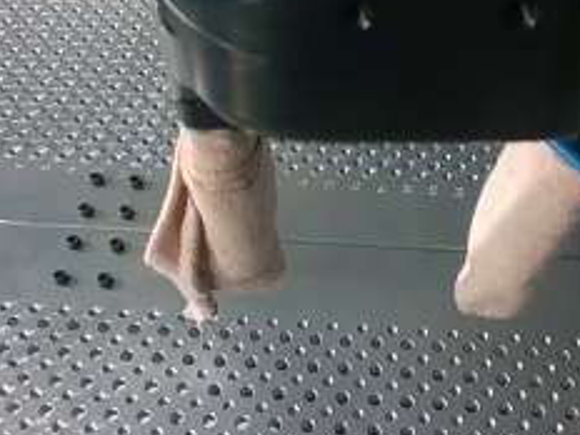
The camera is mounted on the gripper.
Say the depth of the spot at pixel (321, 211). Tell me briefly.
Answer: It's roughly 22.2 inches from the lens.
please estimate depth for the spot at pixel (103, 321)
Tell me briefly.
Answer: Roughly 20.1 inches.
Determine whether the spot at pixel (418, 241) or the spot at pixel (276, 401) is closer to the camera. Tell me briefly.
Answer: Pretty sure it's the spot at pixel (276, 401).
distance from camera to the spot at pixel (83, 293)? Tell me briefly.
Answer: It's 20.7 inches away.
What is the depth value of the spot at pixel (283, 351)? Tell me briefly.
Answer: The camera is 19.4 inches from the spot at pixel (283, 351).
